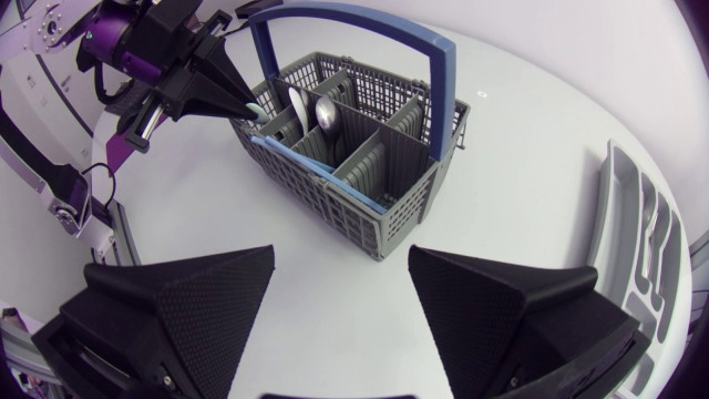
### Is the basket at x=366, y=211 at a shallower depth than the spot at x=162, y=257? Reply YES or NO.
YES

### Where along the depth axis is the spot at x=293, y=206, counting from the camera in millimetres? Tell me briefly.
Maybe 316 mm.

### How far back from the lens is the spot at x=531, y=210 in millimetres? Tell me briefly.
Roughly 264 mm from the viewpoint.

### Is the spot at x=340, y=257 less than 100 mm away from where the picture was taken? Reply YES or NO.
NO

